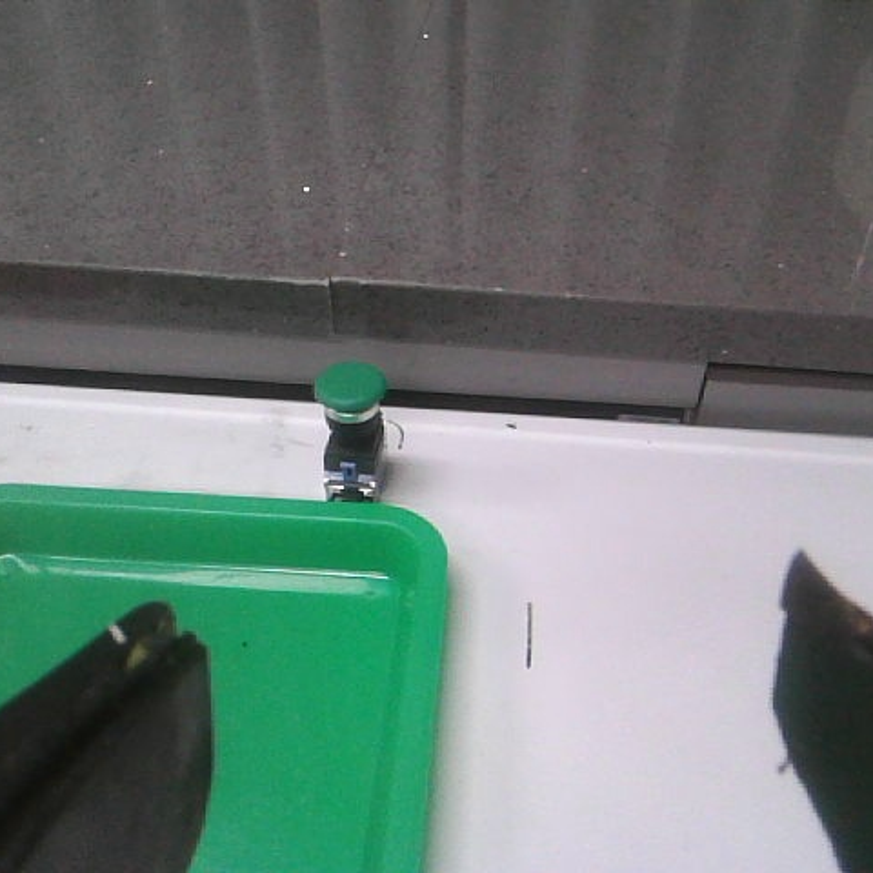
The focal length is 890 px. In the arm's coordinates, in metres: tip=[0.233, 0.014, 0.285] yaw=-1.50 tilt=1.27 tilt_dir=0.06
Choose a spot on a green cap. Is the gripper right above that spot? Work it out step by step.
Green cap: at (353, 386)
Going straight down, the gripper lands: below the image
Offset right in the image ≈ -0.063 m
Offset up in the image ≈ 0.308 m
Image right, in the arm's axes = (cos(yaw), sin(yaw)) = (cos(-1.50), sin(-1.50)) = (0.071, -0.997)
Image up, in the arm's axes = (-sin(yaw), cos(yaw)) = (0.997, 0.071)
Move = offset right × image right + offset up × image up = -0.063 × (0.071, -0.997) + 0.308 × (0.997, 0.071) = (0.303, 0.085) m
New position = tip + move = (0.233, 0.014) + (0.303, 0.085) = (0.536, 0.099) m
Length of the move = √(0.303² + 0.085²) = 0.315 m
Lined up (within 0.02 m)? 0.315 ≥ 0.02, so no
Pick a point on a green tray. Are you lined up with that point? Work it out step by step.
Green tray: at (313, 601)
Going straight down, the gripper lands: below the image
Offset right in the image ≈ -0.082 m
Offset up in the image ≈ 0.228 m
Image right, in the arm's axes = (cos(yaw), sin(yaw)) = (cos(-1.50), sin(-1.50)) = (0.071, -0.997)
Image up, in the arm's axes = (-sin(yaw), cos(yaw)) = (0.997, 0.071)
Move = offset right × image right + offset up × image up = -0.082 × (0.071, -0.997) + 0.228 × (0.997, 0.071) = (0.221, 0.098) m
New position = tip + move = (0.233, 0.014) + (0.221, 0.098) = (0.454, 0.112) m
Length of the move = √(0.221² + 0.098²) = 0.242 m
Lined up (within 0.02 m)? 0.242 ≥ 0.02, so no
